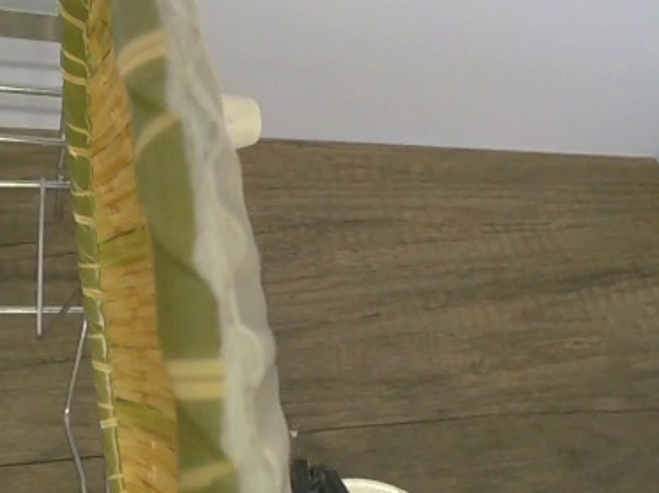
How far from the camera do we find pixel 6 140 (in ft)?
1.065

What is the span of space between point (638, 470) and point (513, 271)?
12.5 cm

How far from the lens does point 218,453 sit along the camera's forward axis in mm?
60

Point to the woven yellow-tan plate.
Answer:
(140, 278)

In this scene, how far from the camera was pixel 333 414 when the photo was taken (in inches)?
13.16

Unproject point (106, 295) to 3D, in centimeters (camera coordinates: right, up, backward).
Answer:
(-5.7, -1.3, -17.2)

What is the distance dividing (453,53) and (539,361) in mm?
174

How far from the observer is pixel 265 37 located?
32.0 cm

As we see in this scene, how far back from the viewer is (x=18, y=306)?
0.986ft

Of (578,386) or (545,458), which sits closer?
(545,458)

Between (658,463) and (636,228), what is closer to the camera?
(658,463)

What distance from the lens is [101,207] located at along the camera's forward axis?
0.168 metres

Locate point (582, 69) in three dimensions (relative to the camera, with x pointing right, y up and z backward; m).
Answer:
(0.138, 0.097, -0.396)

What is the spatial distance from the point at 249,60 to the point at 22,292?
0.154 metres

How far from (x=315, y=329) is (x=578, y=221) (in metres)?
0.203

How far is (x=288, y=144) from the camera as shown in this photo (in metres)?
0.401

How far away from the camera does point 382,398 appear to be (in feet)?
1.142

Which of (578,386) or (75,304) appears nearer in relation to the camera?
(75,304)
